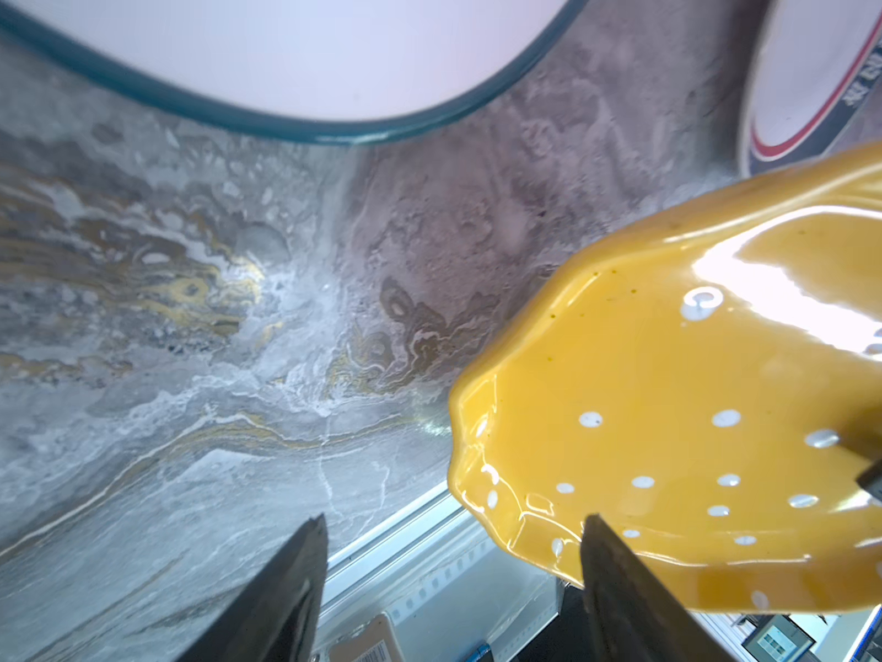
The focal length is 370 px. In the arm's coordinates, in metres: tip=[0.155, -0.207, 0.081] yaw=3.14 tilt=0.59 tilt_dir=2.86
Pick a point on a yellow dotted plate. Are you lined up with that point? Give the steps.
Yellow dotted plate: pixel (758, 338)
Going straight down, the gripper lands at: (355, 371)
Gap right in the picture ≈ 0.089 m
Gap up in the picture ≈ 0.033 m
Picture right, in the arm's axes = (cos(yaw), sin(yaw)) = (cos(3.14), sin(3.14)) = (-1.000, 0.002)
Picture up, in the arm's axes = (-sin(yaw), cos(yaw)) = (-0.002, -1.000)
Move = gap right × picture right + gap up × picture up = 0.089 × (-1.000, 0.002) + 0.033 × (-0.002, -1.000) = (-0.089, -0.033) m
New position = tip + move = (0.155, -0.207) + (-0.089, -0.033) = (0.066, -0.240) m
Length of the move = √((-0.089)² + (-0.033)²) = 0.095 m
Lined up (within 0.02 m)? 0.095 ≥ 0.02, so no
